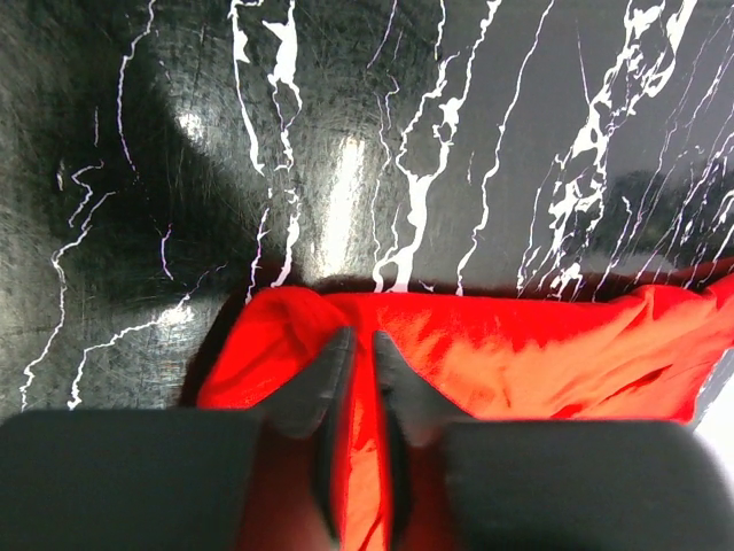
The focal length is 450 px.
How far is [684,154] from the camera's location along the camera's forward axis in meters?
0.268

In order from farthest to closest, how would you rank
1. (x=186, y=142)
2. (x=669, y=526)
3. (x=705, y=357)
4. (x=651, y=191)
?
(x=705, y=357), (x=651, y=191), (x=186, y=142), (x=669, y=526)

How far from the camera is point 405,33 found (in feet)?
0.450

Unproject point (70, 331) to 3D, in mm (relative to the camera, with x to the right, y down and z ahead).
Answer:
(-84, 14, 124)

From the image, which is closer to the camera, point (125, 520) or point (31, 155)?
point (125, 520)

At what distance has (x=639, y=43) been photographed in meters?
0.199

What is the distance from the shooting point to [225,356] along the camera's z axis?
14.6 cm

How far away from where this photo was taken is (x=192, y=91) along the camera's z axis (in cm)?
11.3

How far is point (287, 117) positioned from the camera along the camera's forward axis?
0.130 metres

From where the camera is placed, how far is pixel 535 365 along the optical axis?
0.233 meters

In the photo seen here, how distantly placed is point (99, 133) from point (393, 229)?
0.327ft

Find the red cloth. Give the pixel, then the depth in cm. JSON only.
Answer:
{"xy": [516, 356], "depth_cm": 21.8}

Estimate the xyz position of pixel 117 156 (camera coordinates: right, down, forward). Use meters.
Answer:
(-0.063, -0.031, 0.111)

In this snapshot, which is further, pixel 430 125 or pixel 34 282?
pixel 430 125

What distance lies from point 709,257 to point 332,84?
1.278 feet

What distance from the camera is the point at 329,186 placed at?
0.148 meters

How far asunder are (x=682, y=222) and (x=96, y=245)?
1.163 ft

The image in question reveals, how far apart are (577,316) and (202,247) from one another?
20.8 cm
